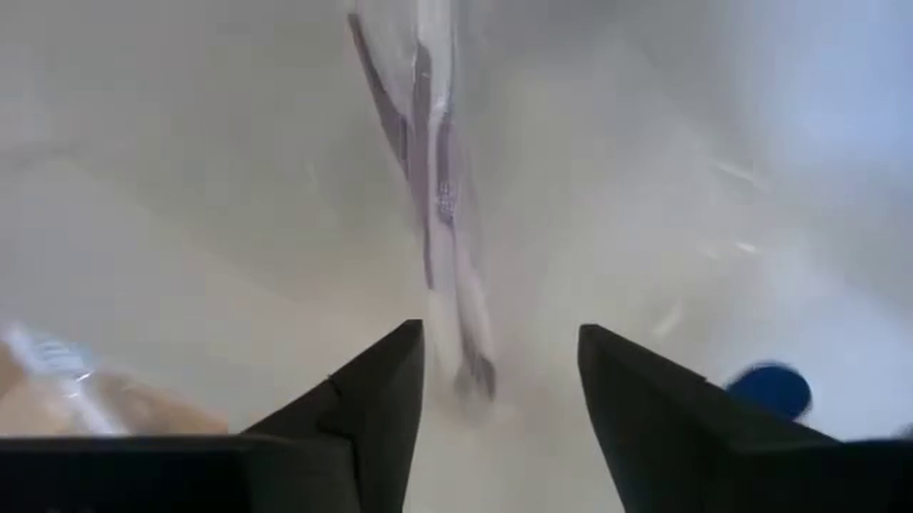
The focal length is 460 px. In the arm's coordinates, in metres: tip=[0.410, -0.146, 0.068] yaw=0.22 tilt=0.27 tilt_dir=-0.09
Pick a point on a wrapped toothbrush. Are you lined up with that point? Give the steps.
Wrapped toothbrush: at (434, 185)
Where the gripper would land: (459, 268)
Error right in the image ≈ -0.008 m
Error up in the image ≈ 0.027 m
Image right, in the arm's axes = (cos(yaw), sin(yaw)) = (cos(0.22), sin(0.22)) = (0.976, 0.218)
Image up, in the arm's axes = (-sin(yaw), cos(yaw)) = (-0.218, 0.976)
Move = error right × image right + error up × image up = -0.008 × (0.976, 0.218) + 0.027 × (-0.218, 0.976) = (-0.014, 0.025) m
New position = tip + move = (0.410, -0.146) + (-0.014, 0.025) = (0.396, -0.121) m
Distance to move = √((-0.014)² + 0.025²) = 0.029 m
Lined up (within 0.02 m)? 0.029 ≥ 0.02, so no
